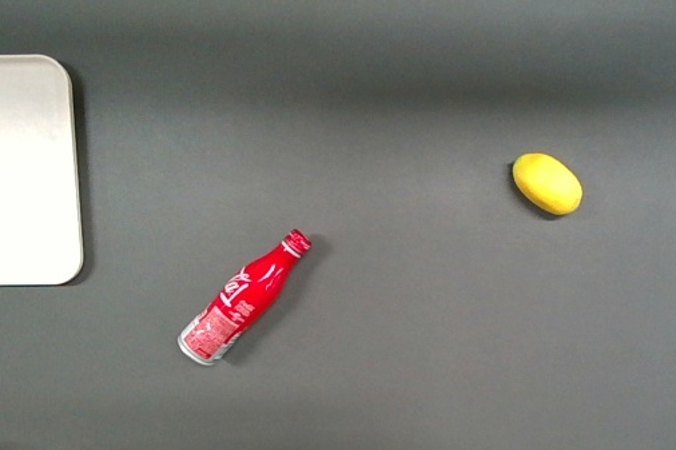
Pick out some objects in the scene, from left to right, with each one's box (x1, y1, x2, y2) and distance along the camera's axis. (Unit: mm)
1. red soda bottle: [178, 230, 311, 366]; 543 mm
2. yellow lemon: [512, 152, 582, 215]; 538 mm

